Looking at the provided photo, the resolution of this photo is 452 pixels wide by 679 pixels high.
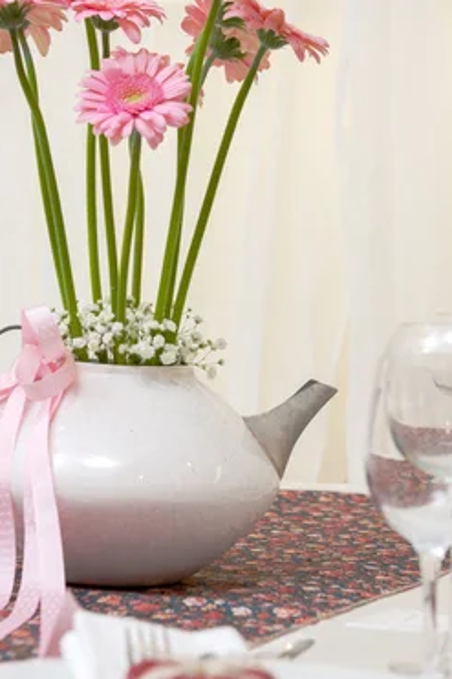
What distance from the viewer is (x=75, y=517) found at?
111cm

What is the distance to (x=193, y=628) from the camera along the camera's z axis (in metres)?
1.00

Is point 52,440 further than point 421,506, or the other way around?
point 52,440

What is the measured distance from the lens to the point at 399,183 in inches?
122

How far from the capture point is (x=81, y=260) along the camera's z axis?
3.43 meters

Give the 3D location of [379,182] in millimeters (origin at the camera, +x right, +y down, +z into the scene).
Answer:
(314, -321, 3093)

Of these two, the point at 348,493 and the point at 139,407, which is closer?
the point at 139,407

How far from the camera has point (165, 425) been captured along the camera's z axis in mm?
1147

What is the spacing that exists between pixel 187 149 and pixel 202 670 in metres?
0.65

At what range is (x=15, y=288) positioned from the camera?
3.51 metres

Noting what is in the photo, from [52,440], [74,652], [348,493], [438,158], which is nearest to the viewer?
[74,652]

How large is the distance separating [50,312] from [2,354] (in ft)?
7.69

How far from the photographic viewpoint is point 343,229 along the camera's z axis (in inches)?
124

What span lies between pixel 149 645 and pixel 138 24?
57cm

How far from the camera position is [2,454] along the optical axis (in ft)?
3.73

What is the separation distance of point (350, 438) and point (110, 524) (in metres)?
2.01

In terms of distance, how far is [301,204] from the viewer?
10.5 feet

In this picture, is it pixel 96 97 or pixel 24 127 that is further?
pixel 24 127

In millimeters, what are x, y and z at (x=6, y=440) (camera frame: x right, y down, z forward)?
(-166, 76, 1142)

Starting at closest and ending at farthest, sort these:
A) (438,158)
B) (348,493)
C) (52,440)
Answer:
(52,440)
(348,493)
(438,158)

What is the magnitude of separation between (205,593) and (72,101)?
2447mm

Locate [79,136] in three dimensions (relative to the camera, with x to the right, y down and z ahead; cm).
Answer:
(-33, -46, 345)

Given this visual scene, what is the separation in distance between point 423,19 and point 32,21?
198 cm
